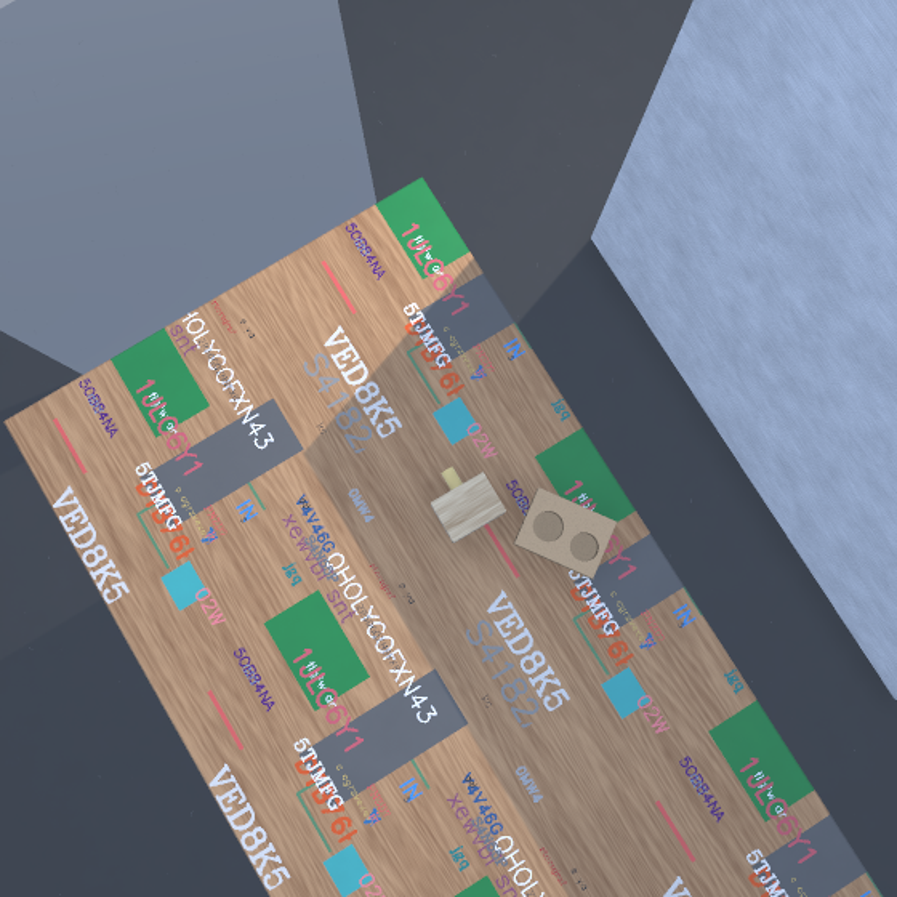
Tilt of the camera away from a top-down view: 7 deg
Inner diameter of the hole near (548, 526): 3 cm
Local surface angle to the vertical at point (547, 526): 90 deg
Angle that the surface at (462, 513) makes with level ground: 0 deg
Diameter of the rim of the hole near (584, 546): 3 cm
